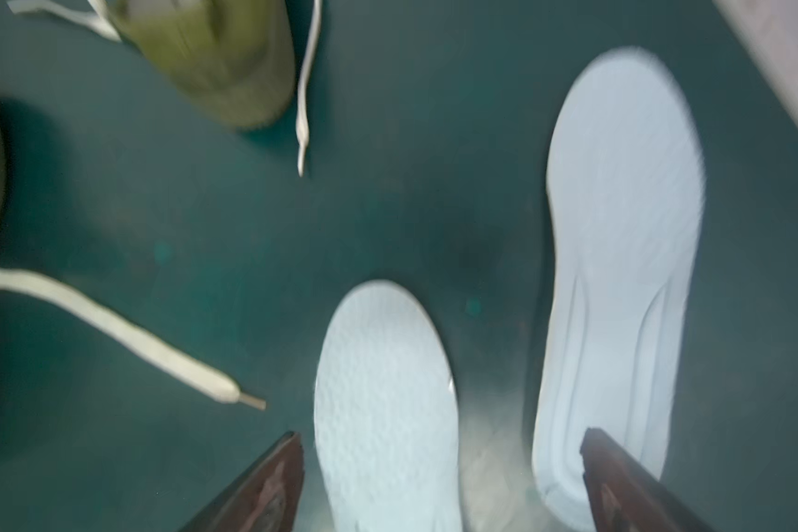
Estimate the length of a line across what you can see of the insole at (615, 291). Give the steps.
True size ≈ 8.0 cm
Edge pixels: (554, 288), (687, 295)
Size in the image = √((687 - 554)² + (295 - 288)²) = 133 px
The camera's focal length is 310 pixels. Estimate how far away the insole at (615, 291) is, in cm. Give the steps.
Distance from the camera = focal length · true size / size in the image = 310 · 8.0 / 133 = 18.6 cm
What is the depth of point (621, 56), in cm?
19.7
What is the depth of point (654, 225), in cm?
18.0
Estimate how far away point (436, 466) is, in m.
0.186
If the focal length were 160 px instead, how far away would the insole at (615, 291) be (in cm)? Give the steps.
Distance from the camera = focal length · true size / size in the image = 160 · 8.0 / 133 = 9.6 cm
